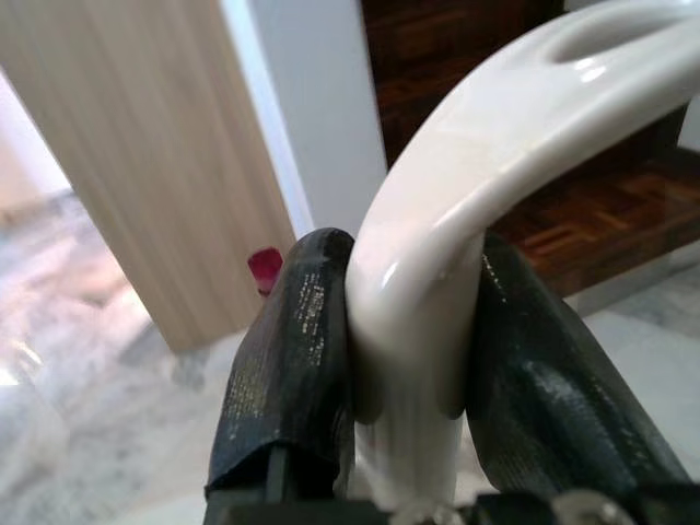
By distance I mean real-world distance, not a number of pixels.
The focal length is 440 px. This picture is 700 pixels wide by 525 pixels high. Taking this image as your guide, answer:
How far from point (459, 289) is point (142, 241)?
3.753 ft

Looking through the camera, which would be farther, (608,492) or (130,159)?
(130,159)

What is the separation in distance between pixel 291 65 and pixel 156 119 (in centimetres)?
49.0

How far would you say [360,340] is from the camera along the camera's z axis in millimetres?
65

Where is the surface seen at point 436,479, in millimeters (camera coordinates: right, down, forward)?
(17, 44, 86)

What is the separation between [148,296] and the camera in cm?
115.4

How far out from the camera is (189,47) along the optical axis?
3.003ft

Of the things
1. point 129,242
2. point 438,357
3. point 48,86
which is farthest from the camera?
point 129,242

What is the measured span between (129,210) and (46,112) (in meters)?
0.249

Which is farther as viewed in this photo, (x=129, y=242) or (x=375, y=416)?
(x=129, y=242)

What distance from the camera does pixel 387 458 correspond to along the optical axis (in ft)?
0.265

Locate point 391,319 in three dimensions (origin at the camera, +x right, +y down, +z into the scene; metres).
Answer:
(0.005, 0.009, 0.060)

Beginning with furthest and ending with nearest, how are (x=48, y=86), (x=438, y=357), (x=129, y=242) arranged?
(x=129, y=242)
(x=48, y=86)
(x=438, y=357)

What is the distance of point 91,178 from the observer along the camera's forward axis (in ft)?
3.196

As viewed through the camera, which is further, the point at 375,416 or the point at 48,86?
the point at 48,86

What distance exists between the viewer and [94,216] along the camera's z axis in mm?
1012

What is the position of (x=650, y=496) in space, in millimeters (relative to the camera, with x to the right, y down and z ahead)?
(45, 36, 67)

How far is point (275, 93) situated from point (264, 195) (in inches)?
20.21

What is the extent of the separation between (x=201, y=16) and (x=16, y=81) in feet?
1.251

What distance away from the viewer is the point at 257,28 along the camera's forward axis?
573mm

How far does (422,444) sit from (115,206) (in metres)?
1.099

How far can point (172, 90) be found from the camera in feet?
3.086

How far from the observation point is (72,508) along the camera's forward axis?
922mm
